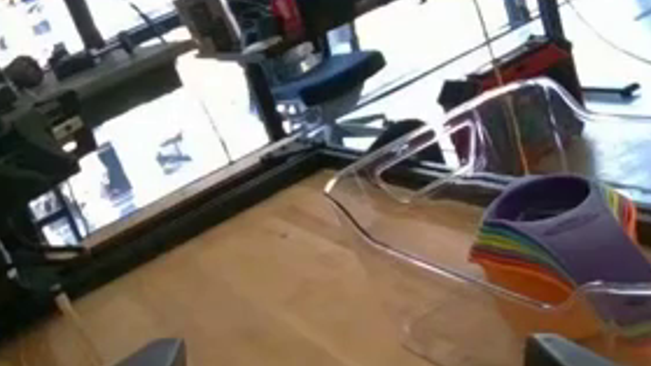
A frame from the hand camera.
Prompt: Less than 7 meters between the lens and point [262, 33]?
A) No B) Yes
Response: B) Yes

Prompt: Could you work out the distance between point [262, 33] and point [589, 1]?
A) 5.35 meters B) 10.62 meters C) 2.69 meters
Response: C) 2.69 meters

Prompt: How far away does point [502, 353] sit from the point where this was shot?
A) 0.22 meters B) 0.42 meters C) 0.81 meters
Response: B) 0.42 meters

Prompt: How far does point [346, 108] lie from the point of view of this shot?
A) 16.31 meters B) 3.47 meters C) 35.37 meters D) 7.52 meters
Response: B) 3.47 meters

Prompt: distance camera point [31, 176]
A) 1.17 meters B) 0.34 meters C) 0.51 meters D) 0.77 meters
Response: C) 0.51 meters

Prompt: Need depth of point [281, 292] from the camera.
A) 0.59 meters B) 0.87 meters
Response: A) 0.59 meters

